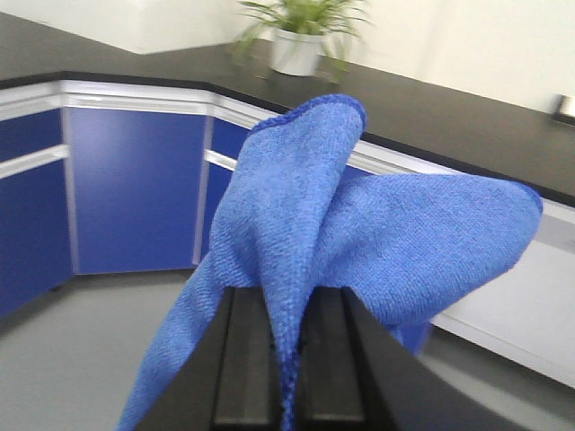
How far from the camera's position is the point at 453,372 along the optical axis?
1470 millimetres

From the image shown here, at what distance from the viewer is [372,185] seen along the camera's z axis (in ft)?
0.48

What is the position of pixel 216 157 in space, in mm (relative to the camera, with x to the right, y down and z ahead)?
(-210, -133, 1335)

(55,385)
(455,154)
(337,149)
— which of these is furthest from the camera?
(55,385)

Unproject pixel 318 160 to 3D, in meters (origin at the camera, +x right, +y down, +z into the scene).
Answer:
(0.009, -0.012, 0.129)

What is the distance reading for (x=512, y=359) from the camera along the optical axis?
4.983 feet

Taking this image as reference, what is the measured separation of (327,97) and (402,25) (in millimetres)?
1635

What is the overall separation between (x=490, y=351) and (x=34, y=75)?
5.362 feet

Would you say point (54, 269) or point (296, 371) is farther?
point (54, 269)

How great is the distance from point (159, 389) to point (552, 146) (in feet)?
4.24

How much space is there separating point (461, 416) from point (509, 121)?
1.45m

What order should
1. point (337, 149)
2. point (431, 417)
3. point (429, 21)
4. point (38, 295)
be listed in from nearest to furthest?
1. point (431, 417)
2. point (337, 149)
3. point (38, 295)
4. point (429, 21)

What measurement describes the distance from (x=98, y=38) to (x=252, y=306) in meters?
1.50

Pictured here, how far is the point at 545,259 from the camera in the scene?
1.34 m

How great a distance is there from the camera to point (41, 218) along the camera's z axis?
124.4 centimetres

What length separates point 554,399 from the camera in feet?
4.71

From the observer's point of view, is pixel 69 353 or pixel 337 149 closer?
pixel 337 149

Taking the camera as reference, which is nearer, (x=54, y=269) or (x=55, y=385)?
(x=55, y=385)

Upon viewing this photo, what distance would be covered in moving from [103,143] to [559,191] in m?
1.12

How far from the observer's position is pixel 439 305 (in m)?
0.13

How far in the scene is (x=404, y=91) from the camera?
146.7 centimetres

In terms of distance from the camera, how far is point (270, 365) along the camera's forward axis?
0.274ft

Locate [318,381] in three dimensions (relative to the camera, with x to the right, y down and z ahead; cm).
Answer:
(0.6, 3.2, 8.1)
